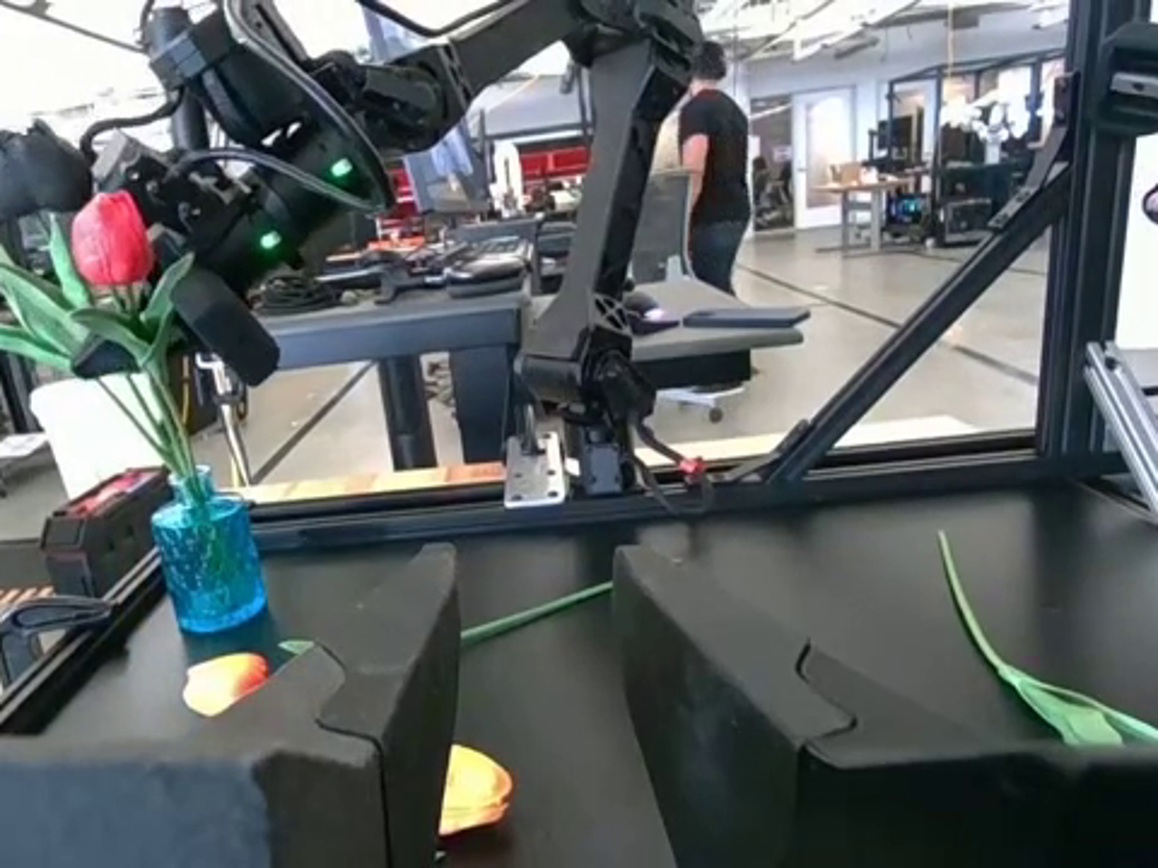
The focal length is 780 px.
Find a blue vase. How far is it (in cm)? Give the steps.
Position in the image: (211, 567)
Edges: (191, 480), (224, 628)
Size in pixels = √((224 - 191)² + (628 - 480)²) = 152 px
Physical size ≈ 10.4 cm
Distance from the camera = focal length × physical size / size in pixels = 780 × 10.4 / 152 = 53.4 cm
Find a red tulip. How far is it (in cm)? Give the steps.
Position in the image: (109, 239)
Edges: (113, 194), (113, 283)
Size in pixels = 283 - 194 = 89 px
Physical size ≈ 4.0 cm
Distance from the camera = focal length × physical size / size in pixels = 780 × 4.0 / 89 = 35.1 cm
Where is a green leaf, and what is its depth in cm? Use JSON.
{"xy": [8, 338], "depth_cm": 44.2}
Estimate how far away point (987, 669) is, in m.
0.392
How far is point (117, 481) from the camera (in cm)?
240.4
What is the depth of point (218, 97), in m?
0.423
